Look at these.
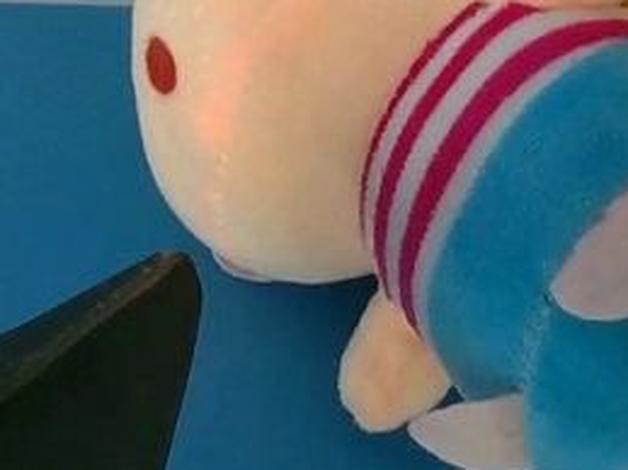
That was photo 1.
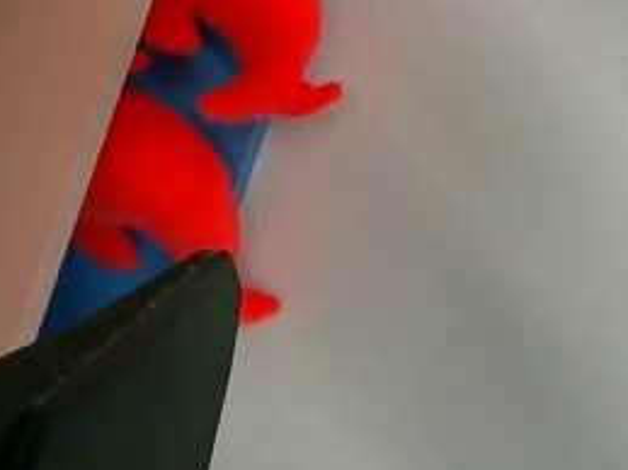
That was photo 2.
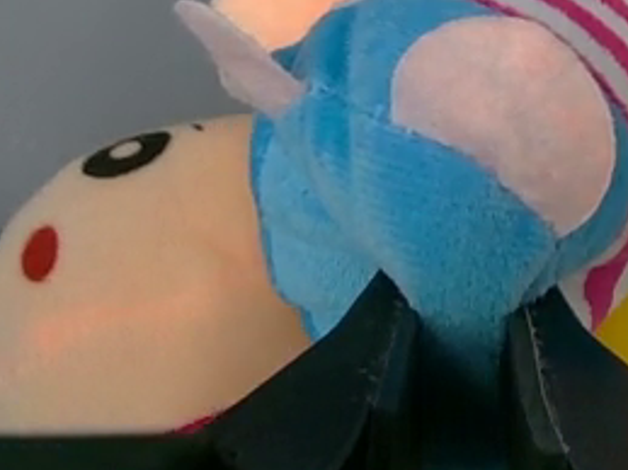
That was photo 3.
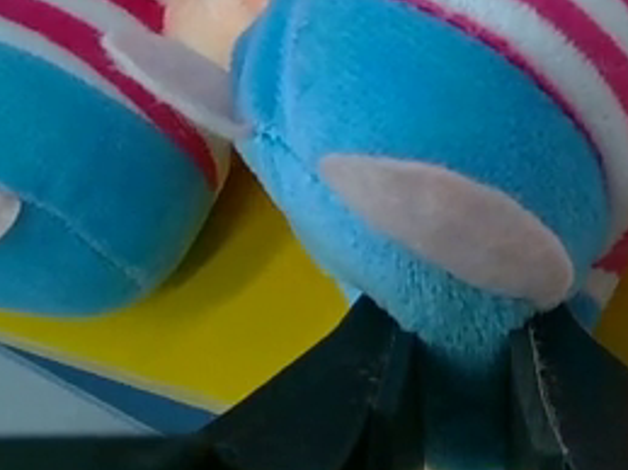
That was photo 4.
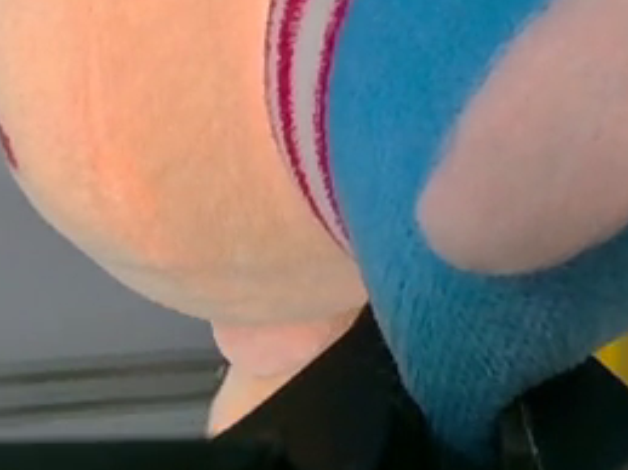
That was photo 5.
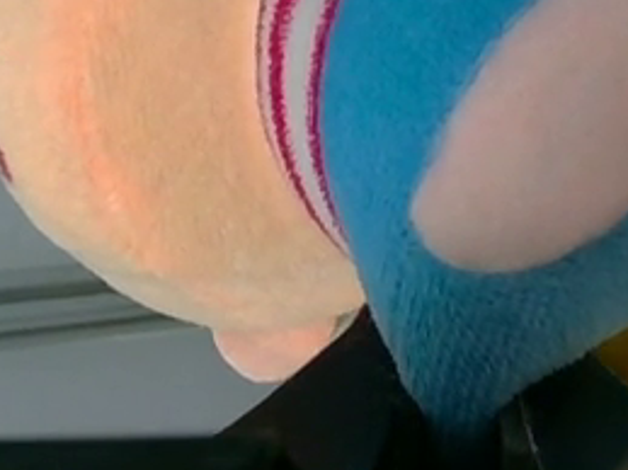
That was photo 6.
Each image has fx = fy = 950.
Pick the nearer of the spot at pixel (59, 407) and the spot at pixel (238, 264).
The spot at pixel (238, 264).

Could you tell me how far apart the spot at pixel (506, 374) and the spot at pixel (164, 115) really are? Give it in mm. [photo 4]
Roughly 89 mm.

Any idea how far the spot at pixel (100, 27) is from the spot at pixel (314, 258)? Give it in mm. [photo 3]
Roughly 344 mm.

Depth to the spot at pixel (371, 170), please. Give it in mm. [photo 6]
Roughly 84 mm.

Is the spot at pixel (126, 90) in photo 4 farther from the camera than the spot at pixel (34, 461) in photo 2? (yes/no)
Yes.

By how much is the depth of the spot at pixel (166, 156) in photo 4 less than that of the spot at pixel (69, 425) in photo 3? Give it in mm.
42 mm.

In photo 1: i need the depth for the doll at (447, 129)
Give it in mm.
Roughly 156 mm.

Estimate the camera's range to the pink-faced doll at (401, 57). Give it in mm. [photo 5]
Roughly 81 mm.

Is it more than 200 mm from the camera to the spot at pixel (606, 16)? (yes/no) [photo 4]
No.

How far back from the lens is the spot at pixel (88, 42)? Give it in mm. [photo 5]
Roughly 136 mm.

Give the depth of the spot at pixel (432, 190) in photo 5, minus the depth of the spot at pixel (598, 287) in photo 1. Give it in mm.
-62 mm.

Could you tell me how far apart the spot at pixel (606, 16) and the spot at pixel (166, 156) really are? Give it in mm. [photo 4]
Roughly 94 mm.

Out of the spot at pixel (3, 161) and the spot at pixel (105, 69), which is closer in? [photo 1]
The spot at pixel (3, 161).

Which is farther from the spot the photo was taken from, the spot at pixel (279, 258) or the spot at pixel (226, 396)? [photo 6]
The spot at pixel (226, 396).

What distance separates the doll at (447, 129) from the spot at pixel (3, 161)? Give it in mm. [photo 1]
Roughly 145 mm.

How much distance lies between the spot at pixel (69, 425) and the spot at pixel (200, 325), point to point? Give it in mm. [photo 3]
Roughly 35 mm.

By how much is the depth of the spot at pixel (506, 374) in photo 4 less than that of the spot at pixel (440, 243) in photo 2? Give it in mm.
347 mm.

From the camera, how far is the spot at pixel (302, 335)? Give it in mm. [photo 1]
Roughly 243 mm.

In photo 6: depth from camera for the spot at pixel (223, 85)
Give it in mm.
Roughly 132 mm.

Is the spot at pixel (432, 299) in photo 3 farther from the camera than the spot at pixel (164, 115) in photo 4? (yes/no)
No.

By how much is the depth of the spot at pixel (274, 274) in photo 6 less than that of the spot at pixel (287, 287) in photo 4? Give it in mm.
55 mm.

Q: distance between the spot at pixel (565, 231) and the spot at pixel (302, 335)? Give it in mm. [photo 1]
Roughly 114 mm.

